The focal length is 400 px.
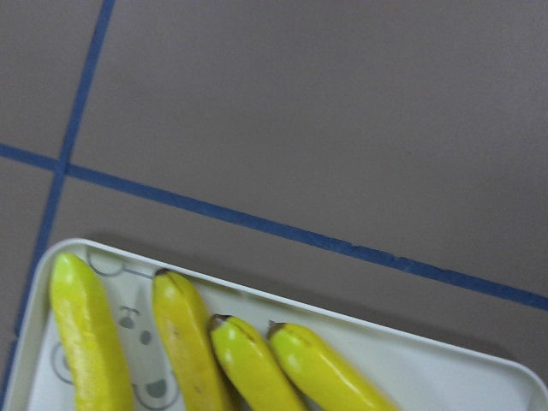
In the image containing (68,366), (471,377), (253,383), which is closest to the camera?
(253,383)

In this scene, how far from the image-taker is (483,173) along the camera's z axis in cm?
29.4

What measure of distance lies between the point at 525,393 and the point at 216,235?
248 millimetres

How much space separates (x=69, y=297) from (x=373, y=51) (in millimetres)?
287

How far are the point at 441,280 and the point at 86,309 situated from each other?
255mm

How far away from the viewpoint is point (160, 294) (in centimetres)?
27.3

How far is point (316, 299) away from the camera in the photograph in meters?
0.30

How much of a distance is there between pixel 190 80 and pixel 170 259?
141 mm

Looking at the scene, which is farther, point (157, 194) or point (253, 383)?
point (157, 194)

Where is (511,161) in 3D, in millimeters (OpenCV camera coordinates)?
(175, -34, 293)

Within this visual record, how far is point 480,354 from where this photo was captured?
27.6cm

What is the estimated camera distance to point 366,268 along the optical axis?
296mm

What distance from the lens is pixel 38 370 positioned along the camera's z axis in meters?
0.31

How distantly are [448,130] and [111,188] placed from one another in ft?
0.86

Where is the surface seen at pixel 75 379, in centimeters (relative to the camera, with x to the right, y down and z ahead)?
(-13.7, 11.9, 27.4)

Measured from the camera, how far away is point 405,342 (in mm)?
287

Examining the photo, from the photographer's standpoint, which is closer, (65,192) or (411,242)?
(411,242)

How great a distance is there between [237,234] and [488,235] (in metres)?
0.18

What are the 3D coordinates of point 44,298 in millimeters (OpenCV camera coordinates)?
(-178, 70, 308)

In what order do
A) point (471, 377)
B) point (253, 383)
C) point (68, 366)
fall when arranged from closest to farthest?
point (253, 383), point (471, 377), point (68, 366)

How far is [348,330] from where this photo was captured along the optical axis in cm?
29.2

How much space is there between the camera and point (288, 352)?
0.861 feet
